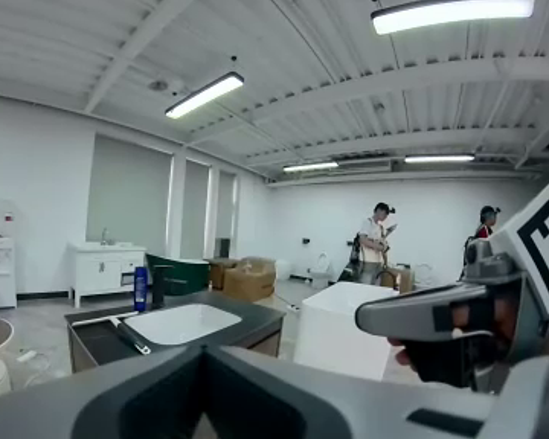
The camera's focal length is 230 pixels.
Q: How far is the point at pixel (127, 336) to pixel (343, 157) in cm? Return JSON.
A: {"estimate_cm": 529}
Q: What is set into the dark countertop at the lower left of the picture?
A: A white sink basin
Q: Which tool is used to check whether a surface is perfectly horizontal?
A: A spirit level
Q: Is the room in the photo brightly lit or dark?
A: The room is brightly lit.
Q: Compute the depth of the point at pixel (127, 336) in camera coordinates. [cm] Return JSON.
A: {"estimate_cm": 52}
Q: camera distance: pixel (231, 34) less than pixel (90, 98)? Return JSON.
A: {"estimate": true}
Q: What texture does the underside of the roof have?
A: It has a ridged, corrugated texture.
